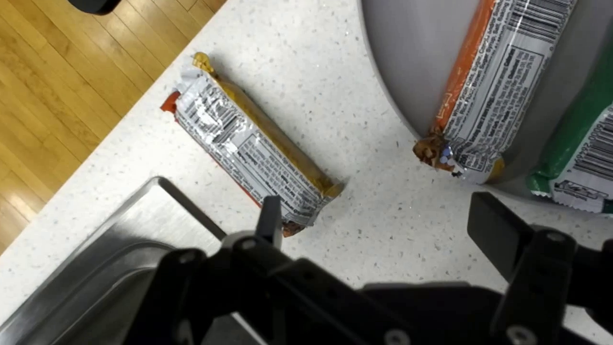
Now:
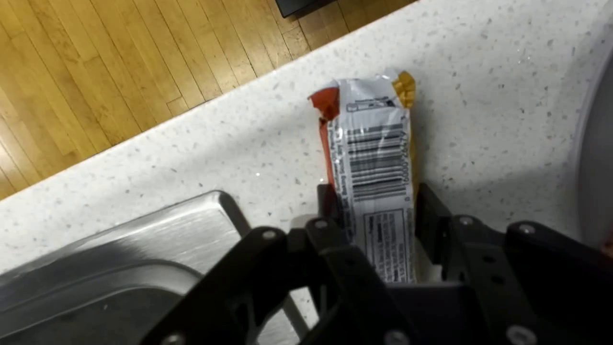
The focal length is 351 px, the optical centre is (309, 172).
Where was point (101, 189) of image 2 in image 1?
[80, 203]
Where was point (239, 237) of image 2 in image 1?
[180, 207]
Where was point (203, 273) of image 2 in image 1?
[166, 243]
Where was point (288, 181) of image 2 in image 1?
[200, 154]
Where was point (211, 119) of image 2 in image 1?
[133, 125]
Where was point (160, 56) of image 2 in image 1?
hidden
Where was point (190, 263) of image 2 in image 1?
[155, 239]
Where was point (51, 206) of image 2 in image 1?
[52, 227]
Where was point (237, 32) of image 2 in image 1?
hidden
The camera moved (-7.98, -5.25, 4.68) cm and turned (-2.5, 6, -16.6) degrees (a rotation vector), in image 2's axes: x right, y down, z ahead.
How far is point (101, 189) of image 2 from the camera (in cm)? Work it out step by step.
In image 1: (80, 203)
Lens distortion: small
With the camera's turn undone = (80, 203) rotated by (2.5, -6, 16.6) degrees = (27, 112)
Shift in y = 112 − 189 = -77 px
Pixels from centre = 112 − 172 = -60 px
Depth = (focal length × move down − pixels from centre × move ahead) ÷ shift = (351 × (-5.25) − (-60) × 4.68) ÷ (-77) = (-1842.75 − (-280.8)) ÷ (-77) = -1561.95 ÷ (-77) = 20.3 cm
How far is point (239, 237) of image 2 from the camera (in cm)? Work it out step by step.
In image 1: (180, 207)
Lens distortion: small
With the camera's turn undone = (180, 207) rotated by (2.5, -6, 16.6) degrees = (134, 148)
Shift in x = 134 − 239 = -105 px
Pixels from centre = 134 − 309 = -175 px
Depth = (focal length × move right − pixels from centre × move ahead) ÷ shift = (351 × (-7.98) − (-175) × 4.68) ÷ (-105) = (-2800.98 − (-819)) ÷ (-105) = -1981.98 ÷ (-105) = 18.9 cm
